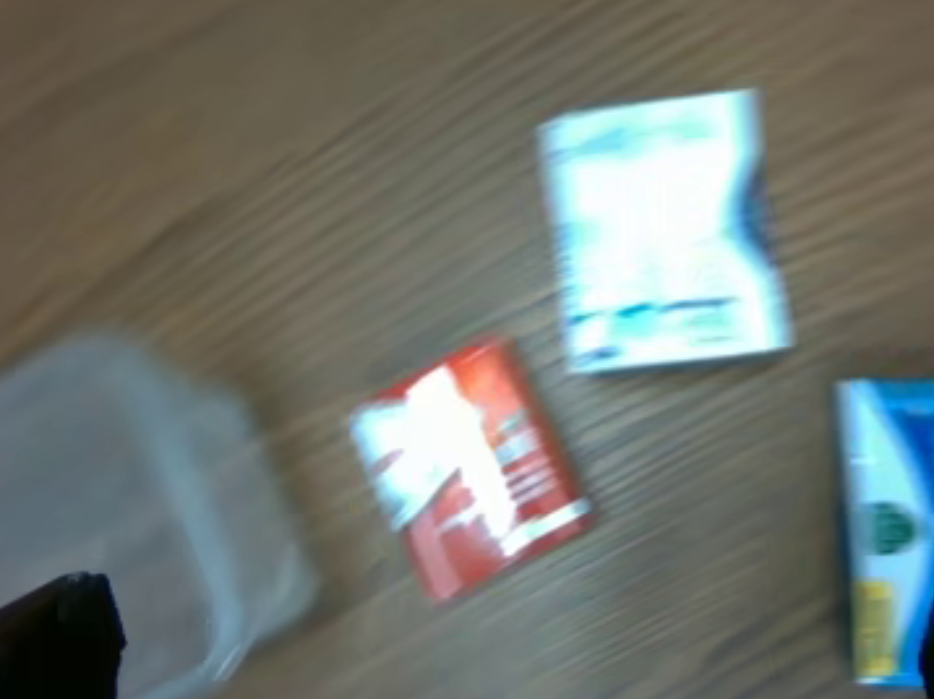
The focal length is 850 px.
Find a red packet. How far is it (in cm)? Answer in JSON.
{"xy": [478, 494], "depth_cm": 33.9}
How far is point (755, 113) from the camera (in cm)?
37.8
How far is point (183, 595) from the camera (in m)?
0.384
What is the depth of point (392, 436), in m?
0.349
